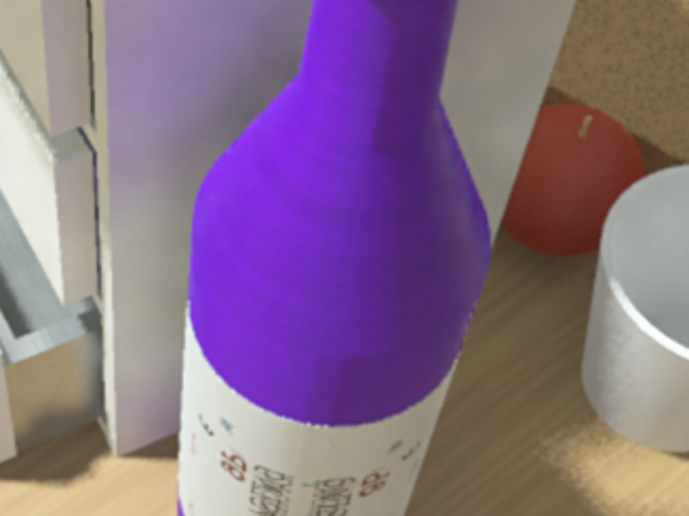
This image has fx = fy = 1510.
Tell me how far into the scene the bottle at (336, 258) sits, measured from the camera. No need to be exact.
About 349 millimeters
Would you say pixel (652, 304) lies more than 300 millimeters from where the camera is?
Yep
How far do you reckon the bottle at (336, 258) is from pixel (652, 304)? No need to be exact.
About 277 millimeters
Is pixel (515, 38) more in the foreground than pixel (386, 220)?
Nope
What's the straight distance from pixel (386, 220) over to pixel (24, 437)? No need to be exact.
About 231 millimeters
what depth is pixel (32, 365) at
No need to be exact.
About 492 millimeters
